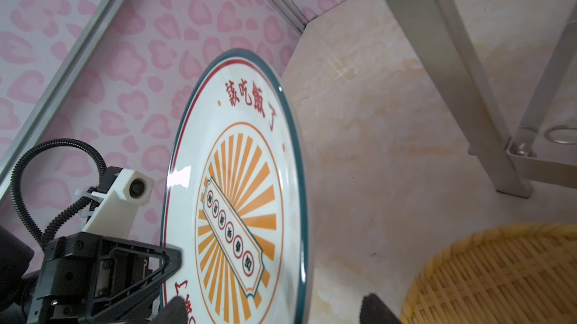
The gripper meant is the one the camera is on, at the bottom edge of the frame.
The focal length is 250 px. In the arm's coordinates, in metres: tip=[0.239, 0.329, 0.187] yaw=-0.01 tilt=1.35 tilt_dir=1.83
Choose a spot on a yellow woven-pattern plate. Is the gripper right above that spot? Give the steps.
Yellow woven-pattern plate: pixel (514, 306)
Spot straight below the gripper: (280, 311)
Error right in the image ≈ 0.050 m
Error up in the image ≈ 0.023 m
Image right, in the arm's axes = (cos(yaw), sin(yaw)) = (cos(-0.01), sin(-0.01)) = (1.000, -0.010)
Image up, in the arm's axes = (-sin(yaw), cos(yaw)) = (0.010, 1.000)
Move = error right × image right + error up × image up = 0.050 × (1.000, -0.010) + 0.023 × (0.010, 1.000) = (0.050, 0.022) m
New position = tip + move = (0.239, 0.329) + (0.050, 0.022) = (0.289, 0.351) m
Length of the move = √(0.050² + 0.022²) = 0.055 m
Lined up (within 0.02 m)? 0.055 ≥ 0.02, so no
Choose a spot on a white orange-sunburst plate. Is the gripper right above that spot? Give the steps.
White orange-sunburst plate: pixel (234, 211)
Spot straight below the gripper: (280, 311)
Error right in the image ≈ -0.033 m
Error up in the image ≈ 0.059 m
Image right, in the arm's axes = (cos(yaw), sin(yaw)) = (cos(-0.01), sin(-0.01)) = (1.000, -0.010)
Image up, in the arm's axes = (-sin(yaw), cos(yaw)) = (0.010, 1.000)
Move = error right × image right + error up × image up = -0.033 × (1.000, -0.010) + 0.059 × (0.010, 1.000) = (-0.032, 0.059) m
New position = tip + move = (0.239, 0.329) + (-0.032, 0.059) = (0.207, 0.388) m
Length of the move = √((-0.032)² + 0.059²) = 0.067 m
Lined up (within 0.02 m)? 0.067 ≥ 0.02, so no
